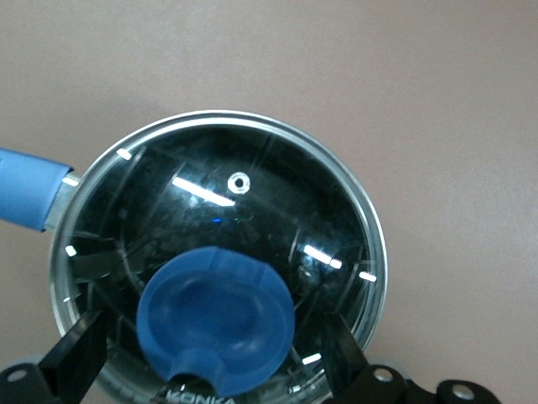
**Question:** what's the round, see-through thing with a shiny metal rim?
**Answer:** a glass lid

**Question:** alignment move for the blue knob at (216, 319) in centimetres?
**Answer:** 0.2 cm to the right and 0.7 cm up in the gripper's own frame.

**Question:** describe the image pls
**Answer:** Two black gripper fingers are over a glass-lidded pan with a blue knob and a blue handle, on a plain beige-grey surface.

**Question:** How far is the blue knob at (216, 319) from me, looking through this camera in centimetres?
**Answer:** Approximately 15.0 cm.

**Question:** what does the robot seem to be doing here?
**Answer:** reaching for a lid's knob

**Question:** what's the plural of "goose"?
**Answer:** The plural of "goose" is "geese".

